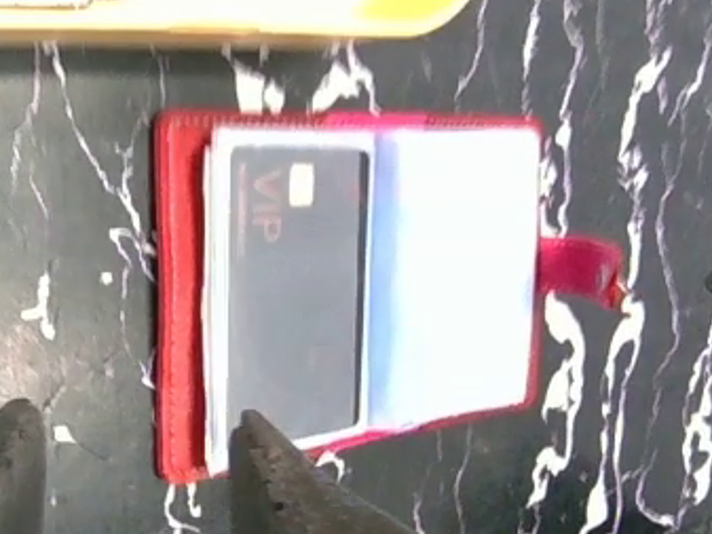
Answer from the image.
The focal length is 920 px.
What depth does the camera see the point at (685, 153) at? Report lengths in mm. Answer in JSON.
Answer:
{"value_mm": 420}
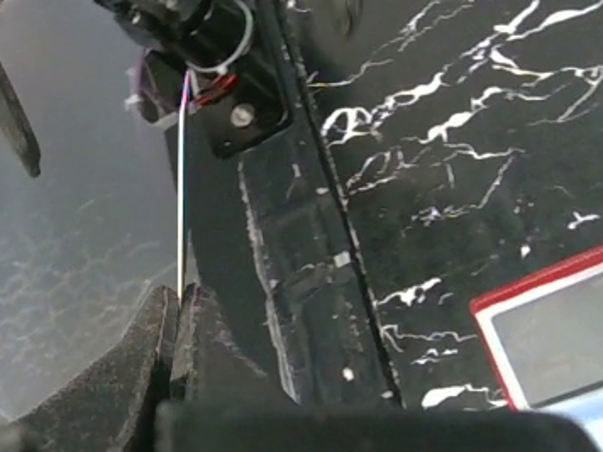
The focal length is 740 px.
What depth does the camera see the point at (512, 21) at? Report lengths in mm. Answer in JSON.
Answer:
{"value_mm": 486}
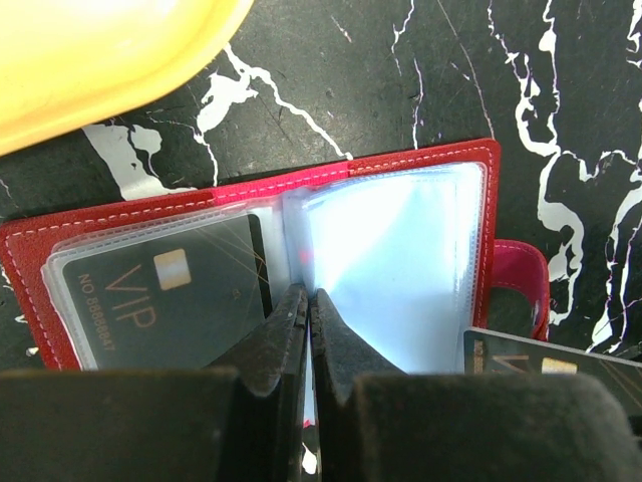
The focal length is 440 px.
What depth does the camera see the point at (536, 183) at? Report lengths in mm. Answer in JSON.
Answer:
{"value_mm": 171}
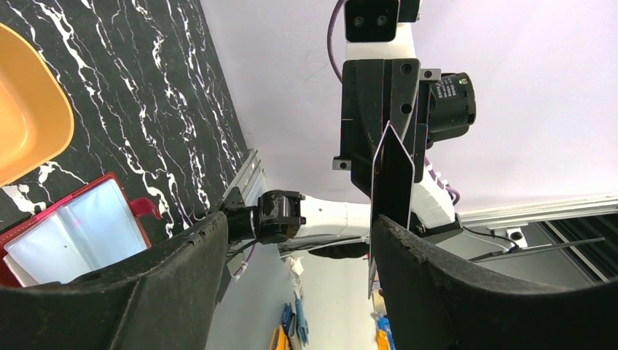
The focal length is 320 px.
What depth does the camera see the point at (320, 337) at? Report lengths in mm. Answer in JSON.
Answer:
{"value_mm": 2718}
